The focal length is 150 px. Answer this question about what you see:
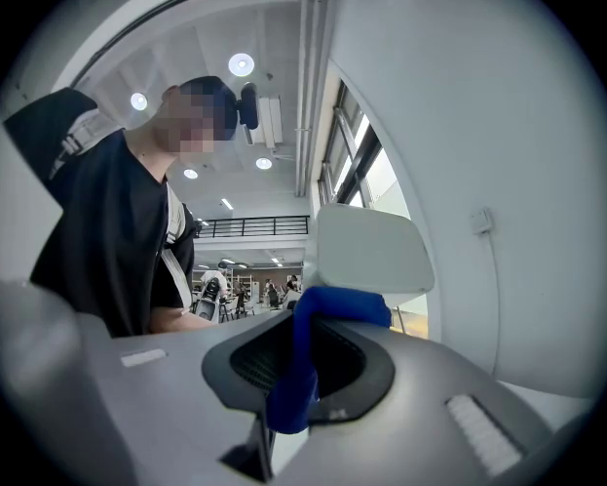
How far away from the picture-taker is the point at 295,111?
3.123 metres

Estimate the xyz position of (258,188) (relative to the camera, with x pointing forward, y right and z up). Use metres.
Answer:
(5.843, -1.885, 2.273)

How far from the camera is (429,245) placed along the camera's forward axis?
24.55 inches

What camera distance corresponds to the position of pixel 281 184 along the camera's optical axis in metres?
5.859

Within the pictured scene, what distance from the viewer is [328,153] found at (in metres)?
3.735

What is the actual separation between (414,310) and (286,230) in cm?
505.5

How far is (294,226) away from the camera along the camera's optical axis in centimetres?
578.9

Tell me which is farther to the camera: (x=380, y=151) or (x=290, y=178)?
(x=290, y=178)

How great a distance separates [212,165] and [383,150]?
5567mm

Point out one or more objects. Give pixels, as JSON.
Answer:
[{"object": "cloth", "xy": [301, 362]}, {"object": "box", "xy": [370, 249]}]

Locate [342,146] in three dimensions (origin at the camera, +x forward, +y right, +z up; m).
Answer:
(2.770, 0.838, 2.052)

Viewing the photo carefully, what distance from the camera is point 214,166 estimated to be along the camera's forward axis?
4.575m

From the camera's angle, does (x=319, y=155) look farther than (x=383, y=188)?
Yes

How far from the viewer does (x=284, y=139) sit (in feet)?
13.053

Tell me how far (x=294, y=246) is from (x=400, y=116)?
5.050 m

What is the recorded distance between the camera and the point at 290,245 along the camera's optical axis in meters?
5.527

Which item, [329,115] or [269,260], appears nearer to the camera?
[329,115]

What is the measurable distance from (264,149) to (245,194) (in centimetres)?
226.5
